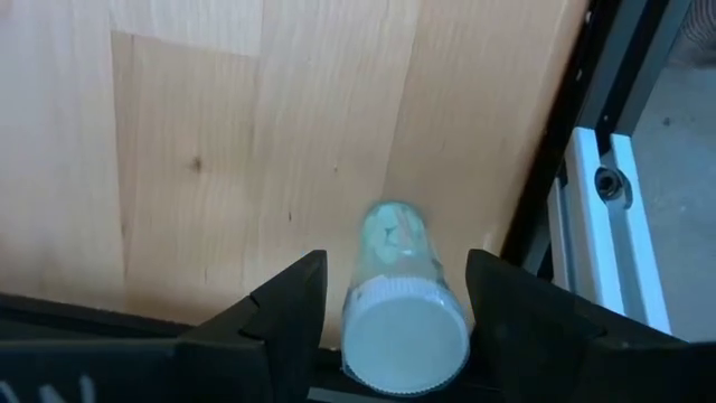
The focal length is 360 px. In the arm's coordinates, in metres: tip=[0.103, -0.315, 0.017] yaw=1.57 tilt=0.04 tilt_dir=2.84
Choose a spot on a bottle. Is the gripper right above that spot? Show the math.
Bottle: at (398, 308)
Spot straight below the gripper: (394, 267)
Offset right in the image ≈ -0.002 m
Offset up in the image ≈ 0.010 m, after correcting for the viewing angle (in raw pixels, the point is below the landing spot)
Image right, in the arm's axes = (cos(yaw), sin(yaw)) = (cos(1.57), sin(1.57)) = (0.001, 1.000)
Image up, in the arm's axes = (-sin(yaw), cos(yaw)) = (-1.000, 0.001)
Move = offset right × image right + offset up × image up = -0.002 × (0.001, 1.000) + 0.010 × (-1.000, 0.001) = (-0.010, -0.002) m
Goal = tip + move = (0.103, -0.315) + (-0.010, -0.002) = (0.093, -0.317) m
Length of the move = √((-0.010)² + (-0.002)²) = 0.010 m
Lined up (within 0.02 m)? 0.010 < 0.02, so yes
